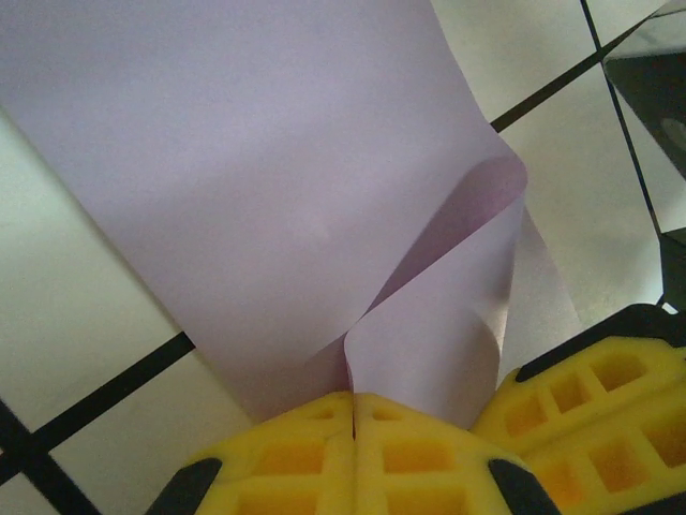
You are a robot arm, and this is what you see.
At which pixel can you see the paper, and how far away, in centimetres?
[268, 161], 9 centimetres

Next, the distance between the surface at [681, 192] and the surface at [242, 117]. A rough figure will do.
20 centimetres.

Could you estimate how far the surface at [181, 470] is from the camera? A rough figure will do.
6 centimetres.

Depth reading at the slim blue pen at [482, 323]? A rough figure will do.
Not in this picture.

